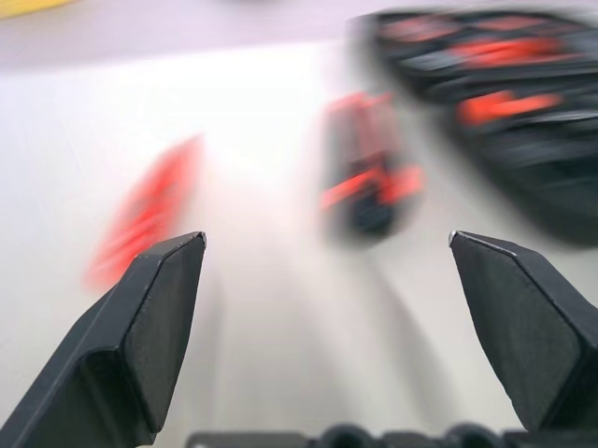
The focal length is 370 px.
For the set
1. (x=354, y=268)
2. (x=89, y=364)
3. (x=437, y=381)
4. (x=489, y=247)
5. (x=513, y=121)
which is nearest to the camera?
(x=89, y=364)

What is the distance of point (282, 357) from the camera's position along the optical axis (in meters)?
0.132

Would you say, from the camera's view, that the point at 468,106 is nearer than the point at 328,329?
No

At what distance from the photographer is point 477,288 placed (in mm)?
90

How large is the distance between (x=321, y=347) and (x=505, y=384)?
2.73 inches

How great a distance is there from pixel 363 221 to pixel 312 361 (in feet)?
0.227

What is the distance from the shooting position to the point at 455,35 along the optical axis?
298mm

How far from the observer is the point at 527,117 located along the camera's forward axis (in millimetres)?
219

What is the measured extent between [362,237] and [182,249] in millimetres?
102

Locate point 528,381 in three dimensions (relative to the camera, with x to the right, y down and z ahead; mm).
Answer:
(44, 30, 70)

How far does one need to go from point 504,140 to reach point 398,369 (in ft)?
0.481

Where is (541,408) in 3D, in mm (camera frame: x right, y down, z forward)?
(45, 34, 66)

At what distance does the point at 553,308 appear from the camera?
0.064 metres

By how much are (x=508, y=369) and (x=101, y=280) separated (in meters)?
0.143

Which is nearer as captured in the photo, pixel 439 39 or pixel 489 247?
pixel 489 247

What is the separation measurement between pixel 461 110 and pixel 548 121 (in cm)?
5.1

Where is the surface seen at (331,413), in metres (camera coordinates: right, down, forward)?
(0.011, 0.061, 0.119)

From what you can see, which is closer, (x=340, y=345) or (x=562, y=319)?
(x=562, y=319)

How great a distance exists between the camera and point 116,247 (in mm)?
158

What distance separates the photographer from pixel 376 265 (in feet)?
0.532

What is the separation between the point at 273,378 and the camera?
0.414 ft

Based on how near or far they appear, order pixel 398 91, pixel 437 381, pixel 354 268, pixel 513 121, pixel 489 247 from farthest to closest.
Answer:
pixel 398 91 > pixel 513 121 > pixel 354 268 > pixel 437 381 > pixel 489 247

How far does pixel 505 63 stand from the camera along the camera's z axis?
10.47 inches
